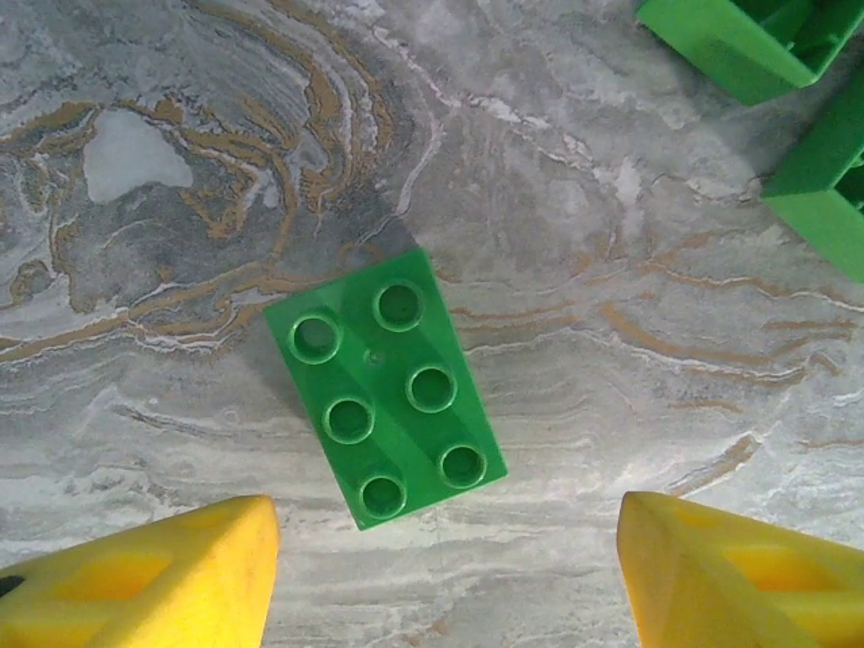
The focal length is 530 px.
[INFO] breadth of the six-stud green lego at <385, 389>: 3.1 cm
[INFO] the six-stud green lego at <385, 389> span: 4.7 cm
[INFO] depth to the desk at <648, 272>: 11.9 cm
